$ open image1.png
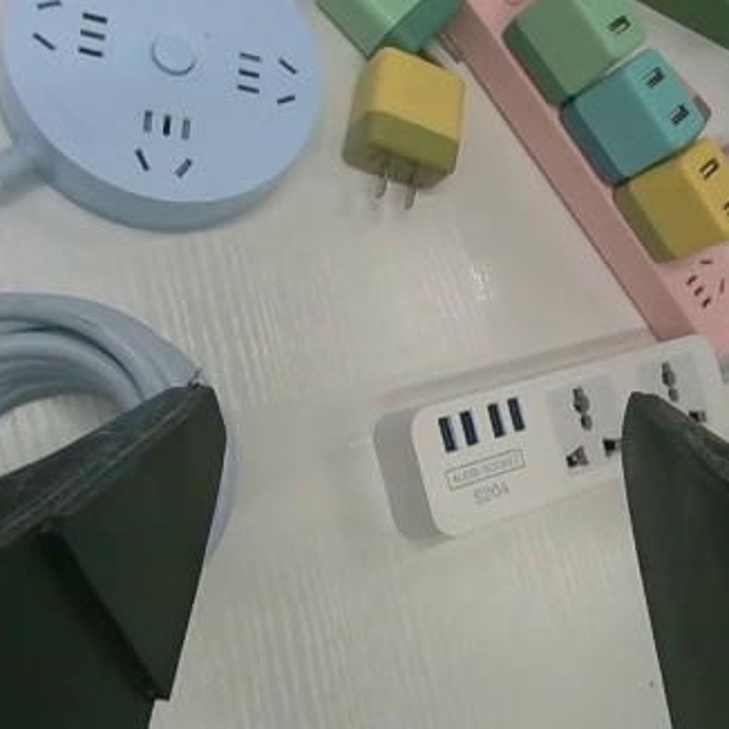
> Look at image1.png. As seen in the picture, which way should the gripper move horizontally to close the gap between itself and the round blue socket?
Left
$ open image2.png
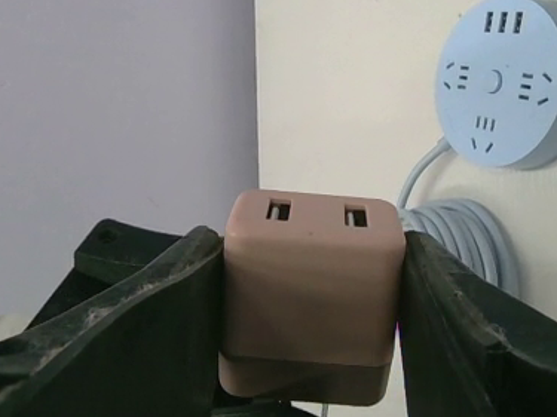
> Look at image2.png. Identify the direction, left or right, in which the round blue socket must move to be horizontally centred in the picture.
Left
